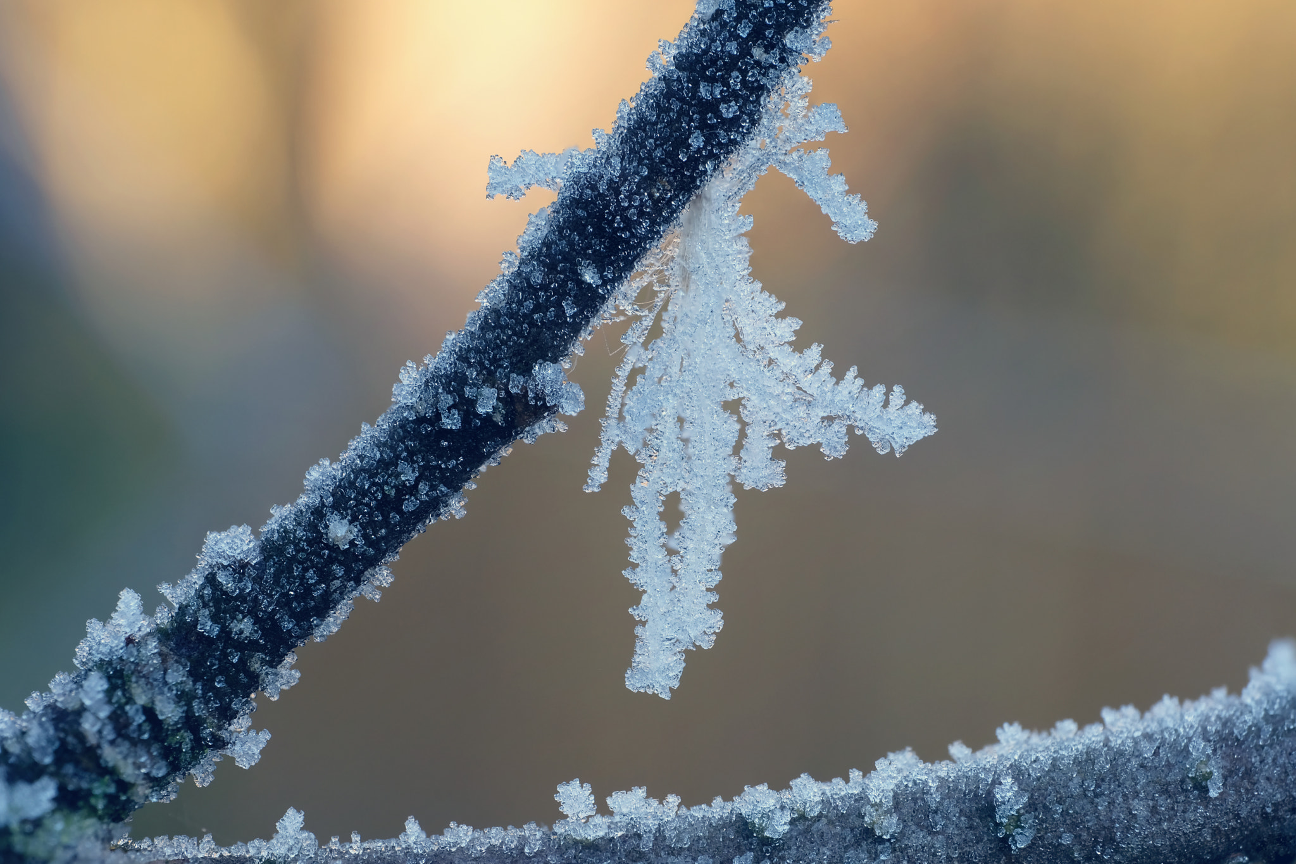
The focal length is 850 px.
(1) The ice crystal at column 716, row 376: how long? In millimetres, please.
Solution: 25 mm or so.
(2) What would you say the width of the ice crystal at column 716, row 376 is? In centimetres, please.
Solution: Roughly 1.2 cm.
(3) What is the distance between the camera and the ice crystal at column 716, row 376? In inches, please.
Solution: Estimated at 1.3 in.
